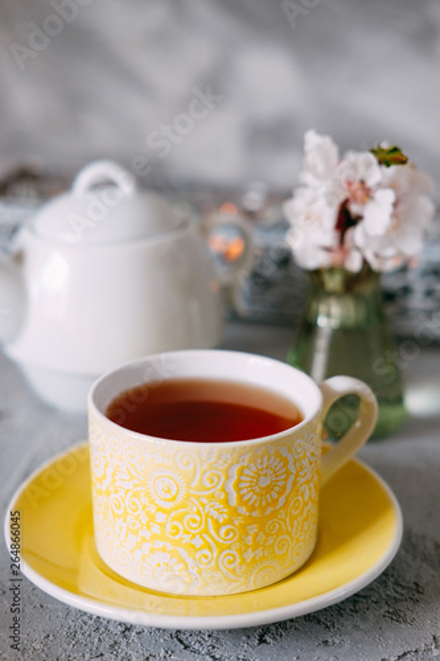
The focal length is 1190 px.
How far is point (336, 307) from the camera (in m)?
0.598
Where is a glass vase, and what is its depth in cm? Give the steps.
Position in the image: (350, 344)
Endpoints: (328, 269), (377, 436)
Apparent size = √((377 - 328)² + (436 - 269)²) = 174 px
Physical size ≈ 8.8 cm
Depth = focal length · physical size / apparent size = 1190 · 8.8 / 174 = 60.2 cm
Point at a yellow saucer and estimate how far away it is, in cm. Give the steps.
Position in the image: (116, 598)
Endpoints: (21, 550), (394, 554)
Apparent size = √((394 - 21)² + (554 - 550)²) = 373 px
Physical size ≈ 14.6 cm
Depth = focal length · physical size / apparent size = 1190 · 14.6 / 373 = 46.6 cm
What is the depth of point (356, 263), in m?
0.559
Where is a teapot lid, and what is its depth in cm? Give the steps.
Position in the image: (105, 209)
Endpoints: (36, 214), (171, 206)
Apparent size = √((171 - 36)² + (214 - 206)²) = 135 px
Physical size ≈ 6.7 cm
Depth = focal length · physical size / apparent size = 1190 · 6.7 / 135 = 59.1 cm
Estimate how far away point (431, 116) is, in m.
0.760
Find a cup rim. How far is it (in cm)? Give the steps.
Position in the image: (193, 442)
Endpoints: (90, 394), (320, 402)
Apparent size = √((320 - 90)² + (402 - 394)²) = 230 px
Physical size ≈ 8.9 cm
Depth = focal length · physical size / apparent size = 1190 · 8.9 / 230 = 46.0 cm
